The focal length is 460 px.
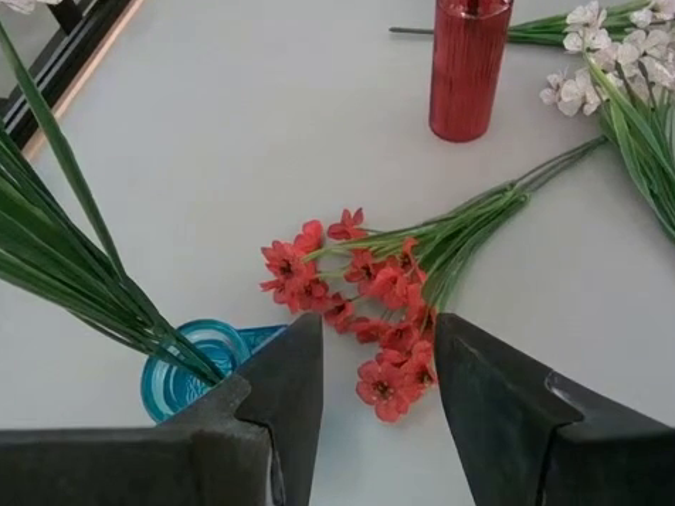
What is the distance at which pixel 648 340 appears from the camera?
0.951 ft

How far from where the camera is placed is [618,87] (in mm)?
362

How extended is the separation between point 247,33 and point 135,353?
1.180ft

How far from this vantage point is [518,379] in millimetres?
72

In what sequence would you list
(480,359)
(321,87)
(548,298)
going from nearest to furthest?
(480,359), (548,298), (321,87)

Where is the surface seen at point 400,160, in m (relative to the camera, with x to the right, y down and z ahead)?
(0.053, -0.078, 0.388)

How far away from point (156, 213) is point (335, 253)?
0.562 ft

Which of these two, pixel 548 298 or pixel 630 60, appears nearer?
pixel 548 298

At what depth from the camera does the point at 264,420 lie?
2.36 inches

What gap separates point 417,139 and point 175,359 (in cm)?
29.2

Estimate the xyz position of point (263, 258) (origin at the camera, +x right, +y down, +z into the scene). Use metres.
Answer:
(-0.058, 0.004, 0.356)

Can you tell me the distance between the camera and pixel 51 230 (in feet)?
0.441

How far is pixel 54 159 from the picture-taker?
441mm

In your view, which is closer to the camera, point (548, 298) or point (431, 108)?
point (548, 298)

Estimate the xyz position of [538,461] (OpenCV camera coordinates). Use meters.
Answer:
(0.027, 0.028, 0.061)

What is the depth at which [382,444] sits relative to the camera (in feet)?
0.918

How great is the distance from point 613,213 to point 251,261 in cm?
27.3

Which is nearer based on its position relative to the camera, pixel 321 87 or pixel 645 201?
pixel 645 201

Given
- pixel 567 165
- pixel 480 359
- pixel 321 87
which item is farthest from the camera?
pixel 321 87

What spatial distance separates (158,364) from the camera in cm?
18.5

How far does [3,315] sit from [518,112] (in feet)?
1.493

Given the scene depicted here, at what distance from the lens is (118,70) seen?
0.499 meters

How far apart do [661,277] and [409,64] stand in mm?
283
